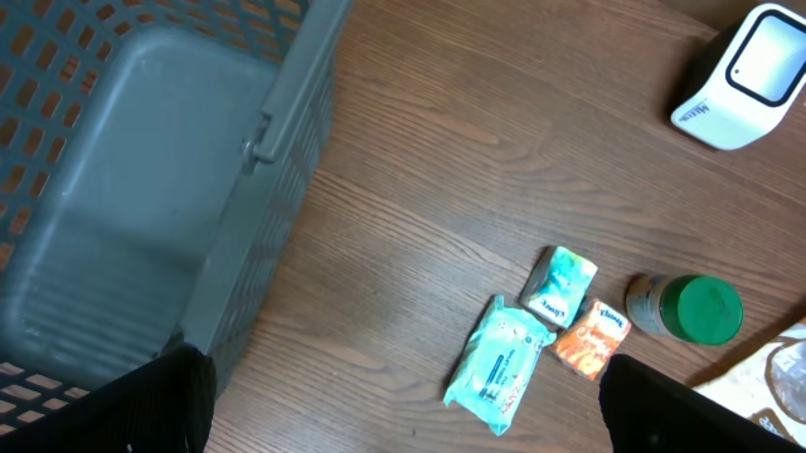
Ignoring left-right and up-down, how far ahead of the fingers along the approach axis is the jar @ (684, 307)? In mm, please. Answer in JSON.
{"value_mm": 239}
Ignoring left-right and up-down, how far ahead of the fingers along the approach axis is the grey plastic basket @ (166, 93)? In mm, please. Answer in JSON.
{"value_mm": 372}
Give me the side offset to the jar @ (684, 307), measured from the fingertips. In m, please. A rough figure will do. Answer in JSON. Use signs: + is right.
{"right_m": 0.26}
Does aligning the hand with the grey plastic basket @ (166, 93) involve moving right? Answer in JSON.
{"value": false}
